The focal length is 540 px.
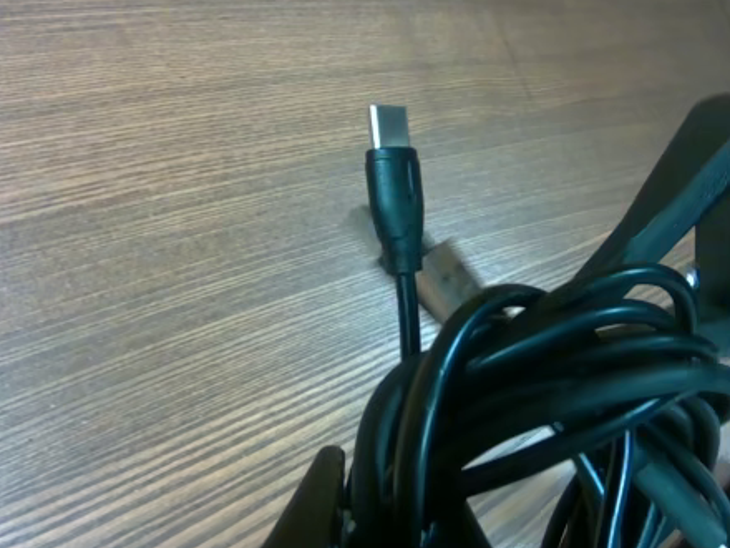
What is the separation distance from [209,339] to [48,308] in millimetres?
75

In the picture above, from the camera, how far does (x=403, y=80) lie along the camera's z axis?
1.310 feet

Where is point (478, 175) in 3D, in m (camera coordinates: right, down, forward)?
(0.085, -0.074, 0.403)

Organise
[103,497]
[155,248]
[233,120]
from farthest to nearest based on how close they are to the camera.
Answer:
[233,120]
[155,248]
[103,497]

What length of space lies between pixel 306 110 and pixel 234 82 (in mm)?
47

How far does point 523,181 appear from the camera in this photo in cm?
42.3

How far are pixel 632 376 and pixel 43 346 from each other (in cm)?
25.2

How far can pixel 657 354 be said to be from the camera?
0.288ft

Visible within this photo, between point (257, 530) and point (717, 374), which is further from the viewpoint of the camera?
point (257, 530)

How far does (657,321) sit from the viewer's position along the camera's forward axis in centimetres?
9.3

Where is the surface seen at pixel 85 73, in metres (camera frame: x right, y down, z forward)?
(-0.151, -0.108, 0.297)

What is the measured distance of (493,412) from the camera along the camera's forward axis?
0.083 meters

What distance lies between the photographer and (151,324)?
272 mm

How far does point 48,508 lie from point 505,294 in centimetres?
23.1

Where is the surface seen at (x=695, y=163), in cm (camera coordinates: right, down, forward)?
(7.4, -2.5, 11.7)

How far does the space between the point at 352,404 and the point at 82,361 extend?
13.9 cm

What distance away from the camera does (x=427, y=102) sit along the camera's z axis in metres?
0.403

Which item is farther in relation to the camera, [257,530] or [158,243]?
[158,243]

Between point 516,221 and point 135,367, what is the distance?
0.922ft

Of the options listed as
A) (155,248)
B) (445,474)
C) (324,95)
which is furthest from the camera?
(324,95)

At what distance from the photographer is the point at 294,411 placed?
289 millimetres

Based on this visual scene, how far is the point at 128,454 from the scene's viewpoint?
9.82 inches

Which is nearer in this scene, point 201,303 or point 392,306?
point 201,303
